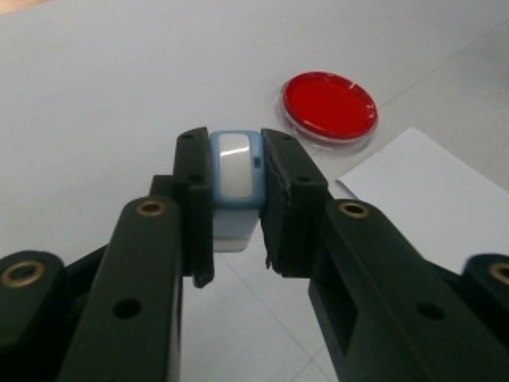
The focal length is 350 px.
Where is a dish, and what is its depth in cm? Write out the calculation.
Location: (330, 105)
Opposite edges: (283, 108), (376, 108)
Size in the image = 376 − 283 = 93 px
Real size ≈ 7.7 cm
Distance from the camera = focal length × real size / size in the image = 350 × 7.7 / 93 = 29.0 cm
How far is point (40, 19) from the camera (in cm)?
32.2
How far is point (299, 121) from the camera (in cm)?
26.0
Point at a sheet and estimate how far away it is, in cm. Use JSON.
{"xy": [446, 198], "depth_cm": 24.9}
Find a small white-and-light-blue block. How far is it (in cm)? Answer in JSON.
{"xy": [234, 187], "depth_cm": 10.3}
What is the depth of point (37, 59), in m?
0.290
